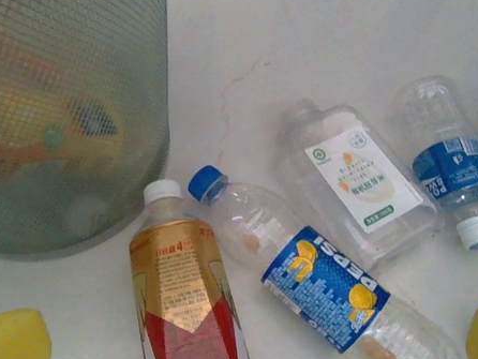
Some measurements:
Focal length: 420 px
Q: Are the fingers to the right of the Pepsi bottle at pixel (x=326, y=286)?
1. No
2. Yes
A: 1. No
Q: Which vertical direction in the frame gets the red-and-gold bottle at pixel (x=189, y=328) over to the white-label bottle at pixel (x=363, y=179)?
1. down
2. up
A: 2. up
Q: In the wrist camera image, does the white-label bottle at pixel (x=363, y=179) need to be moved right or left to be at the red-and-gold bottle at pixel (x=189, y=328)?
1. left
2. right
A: 1. left
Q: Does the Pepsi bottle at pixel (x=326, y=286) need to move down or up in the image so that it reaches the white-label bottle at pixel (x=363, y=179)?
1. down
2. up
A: 2. up
